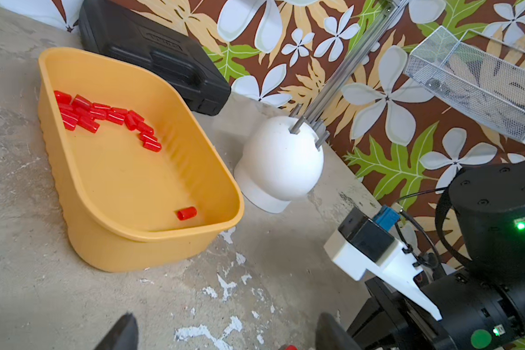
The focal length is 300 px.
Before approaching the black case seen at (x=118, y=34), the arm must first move 0.16 metres left and 0.04 metres up.
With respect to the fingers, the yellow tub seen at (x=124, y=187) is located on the left.
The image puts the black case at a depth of 0.44 metres.
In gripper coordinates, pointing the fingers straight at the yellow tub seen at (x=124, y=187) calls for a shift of 0.11 metres left and 0.08 metres down.
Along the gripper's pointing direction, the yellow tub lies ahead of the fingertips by 0.21 metres.
